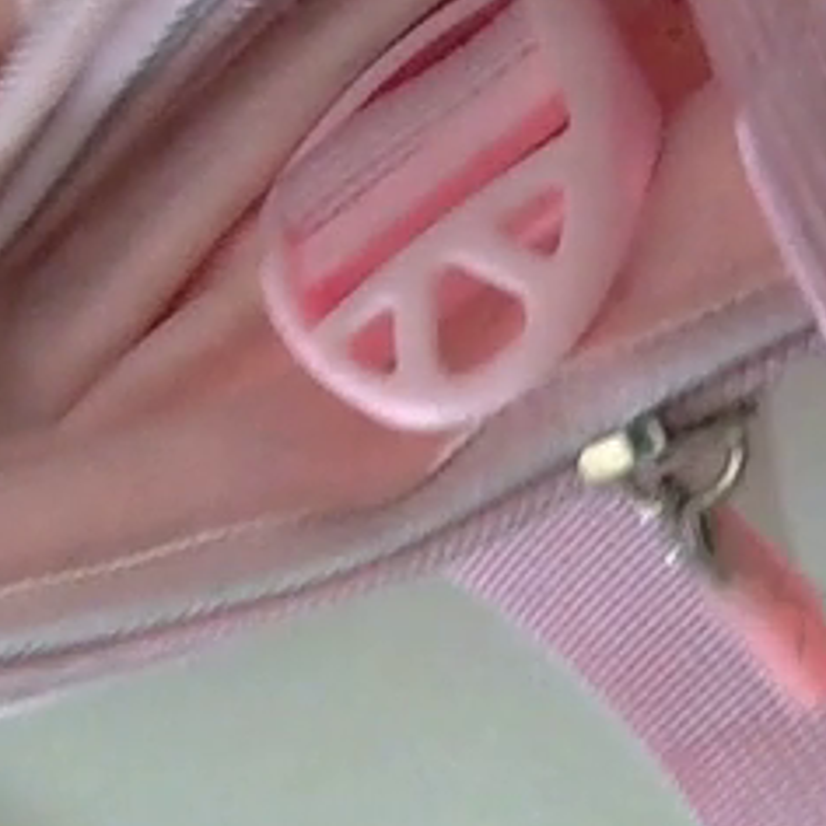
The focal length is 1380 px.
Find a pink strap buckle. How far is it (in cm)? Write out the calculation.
Position in the image: (449, 222)
Opposite edges: (311, 369), (628, 52)
Size in pixels = √((628 - 311)² + (369 - 52)²) = 448 px
Physical size ≈ 3.4 cm
Distance = focal length · physical size / size in pixels = 1380 · 3.4 / 448 = 10.5 cm
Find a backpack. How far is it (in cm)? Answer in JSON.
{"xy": [645, 124], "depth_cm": 10.4}
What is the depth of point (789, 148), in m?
0.09
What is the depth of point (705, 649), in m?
0.16
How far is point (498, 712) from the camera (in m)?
0.17
